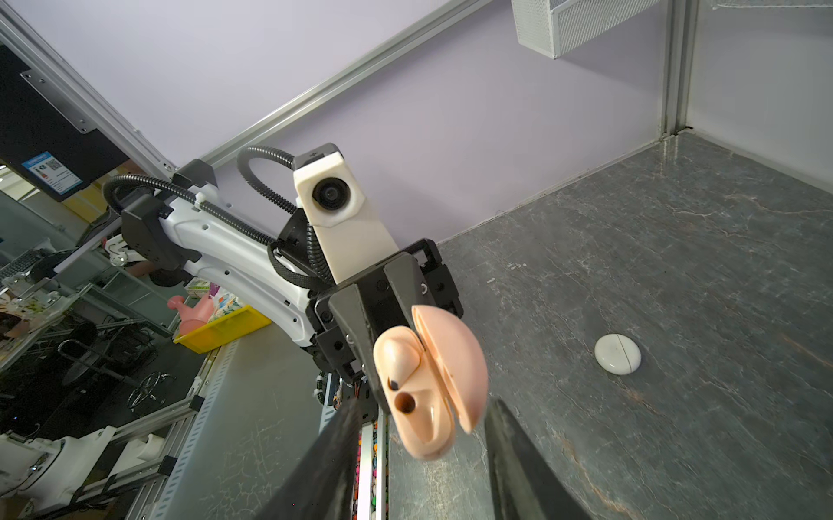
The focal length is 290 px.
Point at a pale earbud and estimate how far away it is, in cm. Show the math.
Location: (400, 356)
Opposite edges: (381, 347), (410, 374)
Size in pixels = sqrt((410 - 381)**2 + (374 - 347)**2) = 40 px
Physical size ~ 1.5 cm
Depth = focal length * physical size / size in pixels = 290 * 1.5 / 40 = 10.9 cm
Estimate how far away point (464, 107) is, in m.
0.59
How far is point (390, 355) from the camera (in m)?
0.11
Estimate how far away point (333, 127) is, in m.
0.59
